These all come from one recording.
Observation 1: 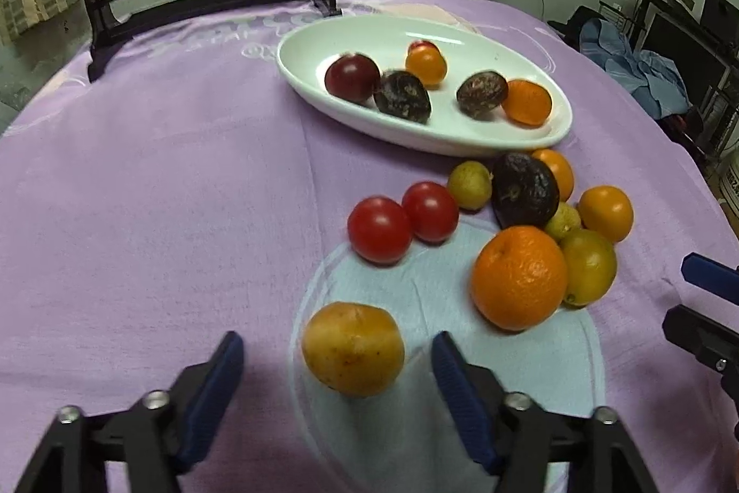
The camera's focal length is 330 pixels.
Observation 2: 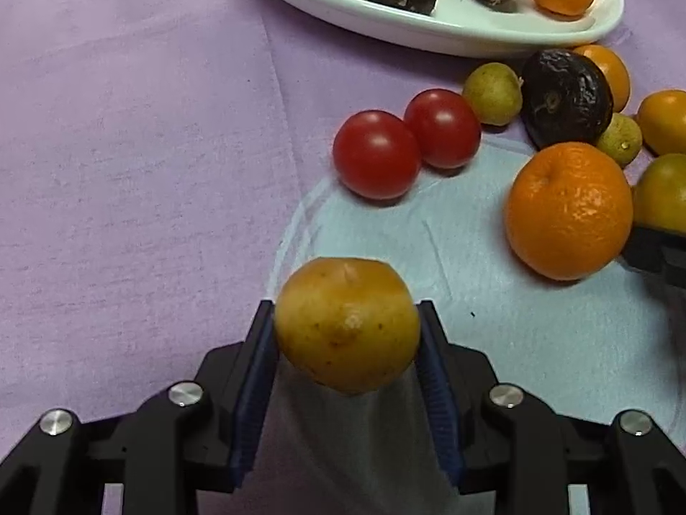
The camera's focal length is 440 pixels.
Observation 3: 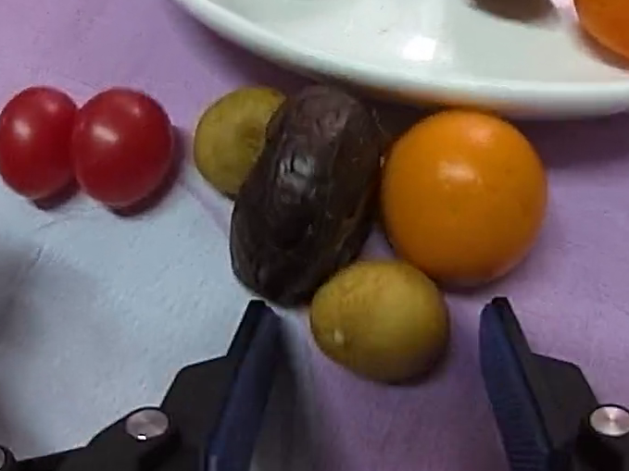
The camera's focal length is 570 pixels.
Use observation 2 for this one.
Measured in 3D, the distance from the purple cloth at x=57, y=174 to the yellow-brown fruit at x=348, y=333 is 13.7cm.
